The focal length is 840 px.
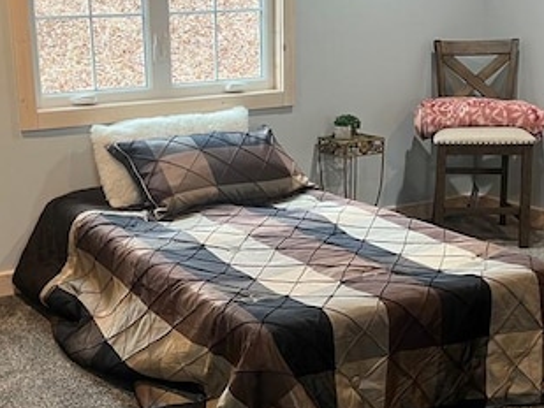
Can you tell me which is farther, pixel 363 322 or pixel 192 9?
pixel 192 9

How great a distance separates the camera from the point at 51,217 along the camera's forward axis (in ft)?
11.5

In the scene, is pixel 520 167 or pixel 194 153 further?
pixel 520 167

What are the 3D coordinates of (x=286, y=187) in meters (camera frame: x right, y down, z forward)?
(0.06, -0.07, 3.58)

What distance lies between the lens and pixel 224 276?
2584 millimetres

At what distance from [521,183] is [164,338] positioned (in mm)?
2290

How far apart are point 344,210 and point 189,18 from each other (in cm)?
126

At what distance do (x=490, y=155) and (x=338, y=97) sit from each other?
834mm

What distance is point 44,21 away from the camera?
140 inches

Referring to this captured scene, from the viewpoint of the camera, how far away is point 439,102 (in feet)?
14.0

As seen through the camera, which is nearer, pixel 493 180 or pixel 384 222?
pixel 384 222

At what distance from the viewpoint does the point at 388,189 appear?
180 inches

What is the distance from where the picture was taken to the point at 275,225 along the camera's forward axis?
3.14m

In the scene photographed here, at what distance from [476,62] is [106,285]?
2.59 metres

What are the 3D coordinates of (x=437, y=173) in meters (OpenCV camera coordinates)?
(0.80, -0.15, 4.16)

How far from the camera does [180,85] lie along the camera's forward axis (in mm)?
3933

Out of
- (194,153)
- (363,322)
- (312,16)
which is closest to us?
(363,322)

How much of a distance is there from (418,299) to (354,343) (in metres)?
0.24

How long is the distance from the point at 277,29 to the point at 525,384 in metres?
2.20

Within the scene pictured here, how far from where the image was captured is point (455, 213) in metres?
4.19

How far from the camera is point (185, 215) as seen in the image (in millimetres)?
3331

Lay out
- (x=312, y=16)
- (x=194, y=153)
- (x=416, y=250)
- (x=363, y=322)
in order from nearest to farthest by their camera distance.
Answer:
(x=363, y=322)
(x=416, y=250)
(x=194, y=153)
(x=312, y=16)

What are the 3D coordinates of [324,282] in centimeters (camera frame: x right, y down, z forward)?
(16, 23, 252)
